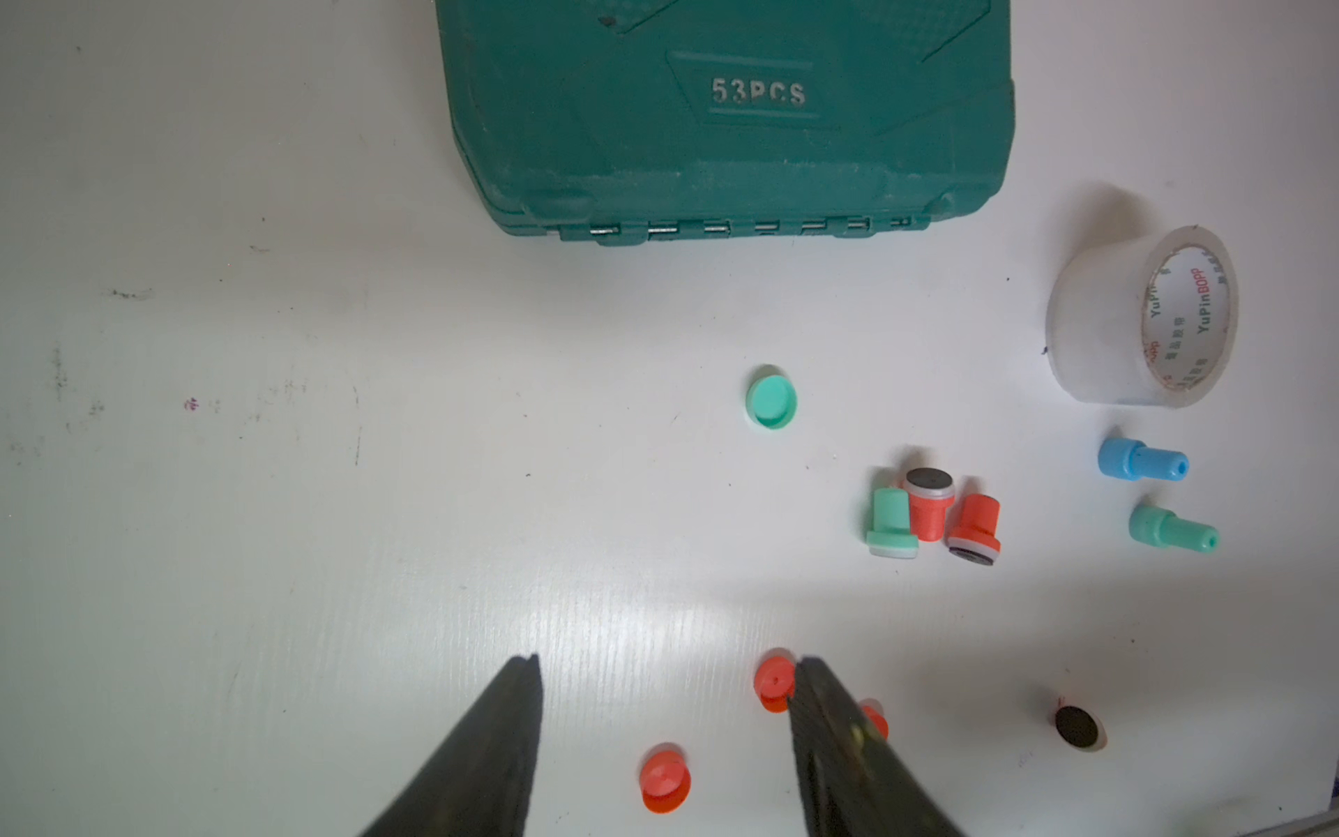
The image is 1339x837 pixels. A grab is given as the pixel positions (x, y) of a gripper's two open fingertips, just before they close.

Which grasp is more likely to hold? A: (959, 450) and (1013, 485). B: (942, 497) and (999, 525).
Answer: B

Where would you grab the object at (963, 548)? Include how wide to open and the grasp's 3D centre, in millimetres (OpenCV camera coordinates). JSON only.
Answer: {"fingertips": [[948, 574], [981, 473]], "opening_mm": 62, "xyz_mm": [183, 61, 288]}

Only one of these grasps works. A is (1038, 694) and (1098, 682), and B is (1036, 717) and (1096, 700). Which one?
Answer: B

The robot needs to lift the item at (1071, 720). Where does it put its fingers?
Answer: [[1056, 765], [1078, 673]]

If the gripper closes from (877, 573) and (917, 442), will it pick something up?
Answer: Yes

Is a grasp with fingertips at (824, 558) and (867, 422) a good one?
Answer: No

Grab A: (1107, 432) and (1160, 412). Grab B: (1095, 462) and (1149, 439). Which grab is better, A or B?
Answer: B

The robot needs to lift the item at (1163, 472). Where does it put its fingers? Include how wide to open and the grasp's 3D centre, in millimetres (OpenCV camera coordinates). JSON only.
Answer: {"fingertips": [[1114, 490], [1134, 427]], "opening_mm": 43, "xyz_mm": [313, 26, 320]}

